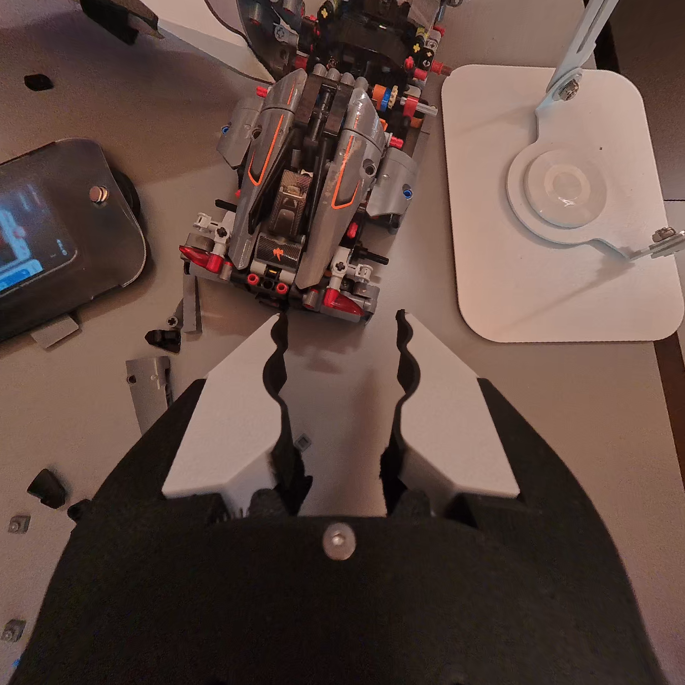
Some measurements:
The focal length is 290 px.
Where along the depth axis is the lego car located at 307,192, counting from the camera? Reply in plain English. -> Seen from the camera, the lego car located at 307,192 lies at a depth of 148 millimeters.
Which of these is closer to the viewer: the spot at pixel 576,410 or the spot at pixel 547,526? Reply in plain English. -> In this photo, of the spot at pixel 576,410 and the spot at pixel 547,526, the one closer to the camera is the spot at pixel 547,526.
Along the viewing direction, how far away is the spot at pixel 55,250? Reply in plain English. -> The spot at pixel 55,250 appears at a camera distance of 176 millimeters.
So is the counter located at 571,400 further from the camera than 100 millimeters, would you say? (yes/no) -> yes
Quick one: depth of the spot at pixel 153,404? Reply in plain English. -> The spot at pixel 153,404 is at a depth of 172 millimeters.
From where this photo was taken, how far away is the spot at pixel 520,218? Reply in plain English. -> The distance between the lens and the spot at pixel 520,218 is 209 millimeters.
